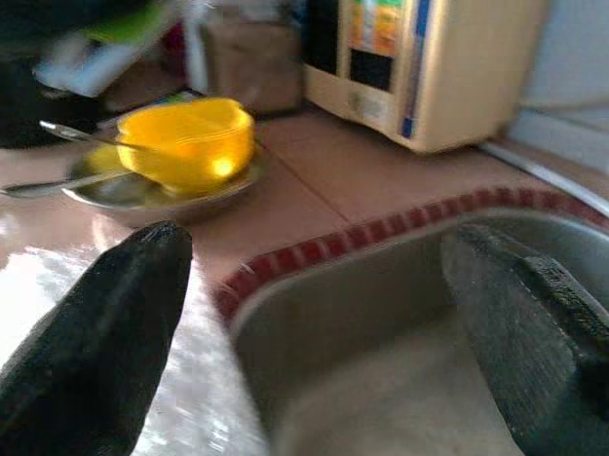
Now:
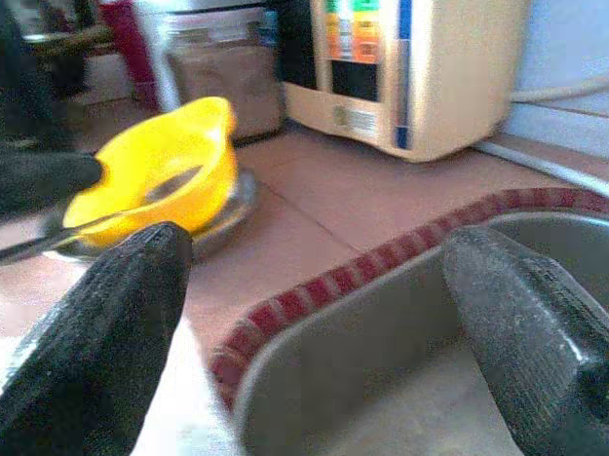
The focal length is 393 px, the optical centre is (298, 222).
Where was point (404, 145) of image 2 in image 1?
[409, 135]
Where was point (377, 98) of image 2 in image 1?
[389, 89]
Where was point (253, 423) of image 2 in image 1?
[241, 353]
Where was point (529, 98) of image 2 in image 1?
[536, 107]
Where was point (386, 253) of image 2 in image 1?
[377, 228]
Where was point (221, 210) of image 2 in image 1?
[235, 172]
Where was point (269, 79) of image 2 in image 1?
[292, 60]
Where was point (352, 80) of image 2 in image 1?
[368, 69]
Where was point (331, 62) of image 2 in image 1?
[351, 51]
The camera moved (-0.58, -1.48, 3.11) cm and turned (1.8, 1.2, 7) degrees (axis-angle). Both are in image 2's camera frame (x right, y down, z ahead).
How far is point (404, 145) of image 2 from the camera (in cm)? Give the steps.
In image 1: (409, 135)
Lens distortion: small
Corrected for the turn = (409, 135) rotated by (-1.8, -1.2, -7) degrees = (389, 136)
Shift in x = 389 - 404 = -15 px
Pixels from centre = 389 - 298 = 91 px
Depth = (focal length * move right - pixels from centre * move ahead) / shift = (393 * (-0.58) - 91 * 3.11) / (-15) = (-227.94 - 283.01) / (-15) = -510.95 / (-15) = 34.1 cm
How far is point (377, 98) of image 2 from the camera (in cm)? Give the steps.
In image 1: (389, 89)
Lens distortion: small
Corrected for the turn = (389, 89) rotated by (-1.8, -1.2, -7) degrees = (364, 94)
Shift in x = 364 - 377 = -13 px
Pixels from centre = 364 - 298 = 66 px
Depth = (focal length * move right - pixels from centre * move ahead) / shift = (393 * (-0.58) - 66 * 3.11) / (-13) = (-227.94 - 205.26) / (-13) = -433.2 / (-13) = 33.3 cm
